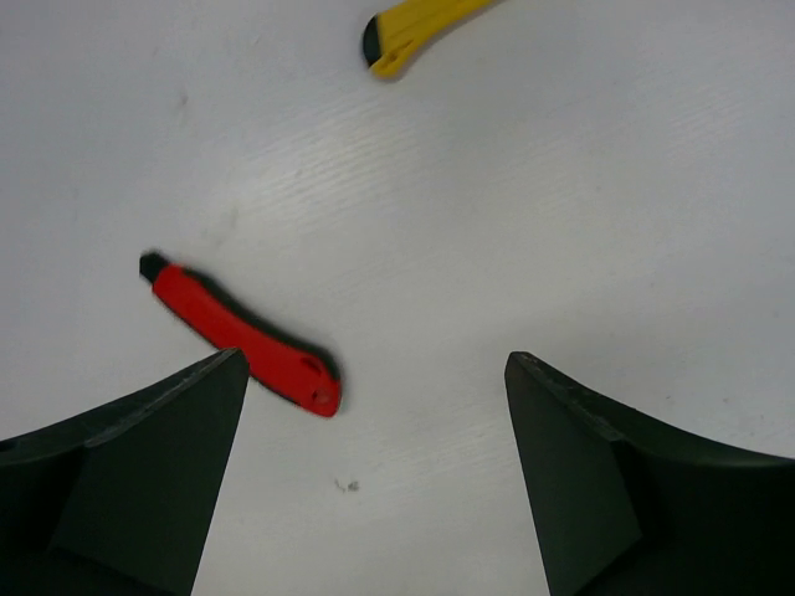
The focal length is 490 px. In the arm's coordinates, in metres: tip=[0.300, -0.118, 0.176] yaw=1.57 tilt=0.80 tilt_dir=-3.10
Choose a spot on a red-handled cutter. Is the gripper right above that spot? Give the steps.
Red-handled cutter: pixel (296, 369)
Where the gripper would land: (395, 312)
Offset right in the picture: about -0.060 m
Offset up in the picture: about -0.034 m
Picture right, in the arm's axes = (cos(yaw), sin(yaw)) = (cos(1.57), sin(1.57)) = (0.001, 1.000)
Picture up, in the arm's axes = (-sin(yaw), cos(yaw)) = (-1.000, 0.001)
Move = offset right * picture right + offset up * picture up = -0.060 * (0.001, 1.000) + (-0.034) * (-1.000, 0.001) = (0.034, -0.060) m
Goal = tip + move = (0.300, -0.118) + (0.034, -0.060) = (0.334, -0.178) m
Length of the move = sqrt(0.034^2 + (-0.060)^2) = 0.069 m
Lined up (within 0.02 m)? 0.069 >= 0.02, so no
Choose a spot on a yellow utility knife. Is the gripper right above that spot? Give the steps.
Yellow utility knife: pixel (401, 30)
Where the gripper would land: (395, 312)
Offset right in the picture: about 0.004 m
Offset up in the picture: about 0.165 m
Picture right, in the arm's axes = (cos(yaw), sin(yaw)) = (cos(1.57), sin(1.57)) = (0.001, 1.000)
Picture up, in the arm's axes = (-sin(yaw), cos(yaw)) = (-1.000, 0.001)
Move = offset right * picture right + offset up * picture up = 0.004 * (0.001, 1.000) + 0.165 * (-1.000, 0.001) = (-0.165, 0.004) m
Goal = tip + move = (0.300, -0.118) + (-0.165, 0.004) = (0.135, -0.114) m
Length of the move = sqrt((-0.165)^2 + 0.004^2) = 0.165 m
Lined up (within 0.02 m)? 0.165 >= 0.02, so no
